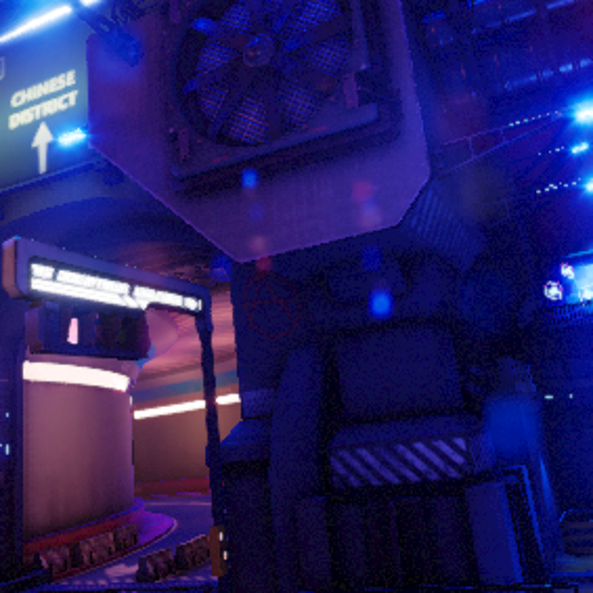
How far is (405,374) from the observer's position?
14010 mm

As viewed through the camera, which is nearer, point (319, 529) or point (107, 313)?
point (107, 313)

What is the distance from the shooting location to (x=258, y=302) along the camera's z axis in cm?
1810

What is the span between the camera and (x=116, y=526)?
112 feet

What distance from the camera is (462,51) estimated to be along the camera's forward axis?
13913 mm

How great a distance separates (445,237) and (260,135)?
14.6ft

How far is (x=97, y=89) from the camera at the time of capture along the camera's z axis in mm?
14796

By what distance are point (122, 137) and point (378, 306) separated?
21.6 feet

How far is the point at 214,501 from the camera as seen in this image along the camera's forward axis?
543 inches

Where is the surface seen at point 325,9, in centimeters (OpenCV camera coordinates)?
(55, -536, 1197)

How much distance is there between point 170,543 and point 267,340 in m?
18.9

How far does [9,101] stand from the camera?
22.5 meters

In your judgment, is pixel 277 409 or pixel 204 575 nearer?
pixel 277 409

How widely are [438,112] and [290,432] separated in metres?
7.85

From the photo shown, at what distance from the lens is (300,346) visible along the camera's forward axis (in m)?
17.4

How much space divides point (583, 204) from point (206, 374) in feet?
72.4

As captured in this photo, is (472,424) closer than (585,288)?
Yes

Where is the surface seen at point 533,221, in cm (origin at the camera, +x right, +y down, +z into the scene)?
(1090, -358, 3047)

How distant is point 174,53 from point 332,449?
862 centimetres

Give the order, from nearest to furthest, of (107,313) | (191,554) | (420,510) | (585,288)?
(107,313)
(420,510)
(191,554)
(585,288)

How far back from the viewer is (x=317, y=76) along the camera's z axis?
11.5 metres

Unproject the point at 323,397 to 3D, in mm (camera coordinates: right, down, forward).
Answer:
(667, 2332, 16398)

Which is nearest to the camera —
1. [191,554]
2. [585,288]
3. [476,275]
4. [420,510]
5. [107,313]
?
[107,313]
